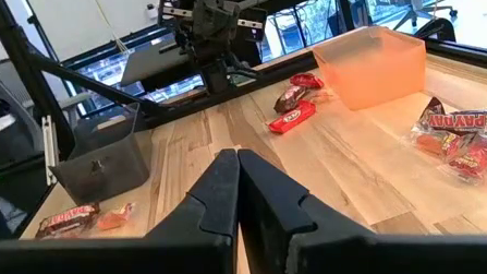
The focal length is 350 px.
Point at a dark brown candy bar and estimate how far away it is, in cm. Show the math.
Position in the image: (287, 102)
Endpoints: (277, 111), (303, 86)
Size in the image = √((303 − 277)² + (111 − 86)²) = 36 px
True size ≈ 6.5 cm
Distance from the camera = focal length × true size / size in the image = 350 × 6.5 / 36 = 63.2 cm
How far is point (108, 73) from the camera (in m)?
3.278
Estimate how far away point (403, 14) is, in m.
3.291
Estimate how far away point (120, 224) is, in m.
0.470
